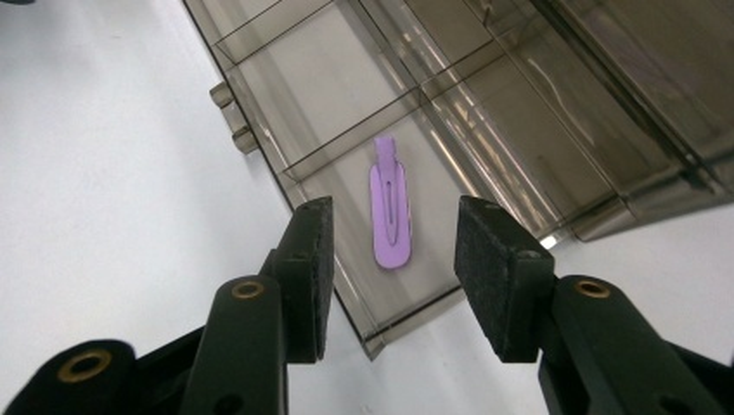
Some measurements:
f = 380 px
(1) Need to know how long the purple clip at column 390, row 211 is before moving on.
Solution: 5.4 cm
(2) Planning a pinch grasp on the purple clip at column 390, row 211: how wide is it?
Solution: 1.4 cm
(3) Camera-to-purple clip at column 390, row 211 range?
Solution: 15.4 cm
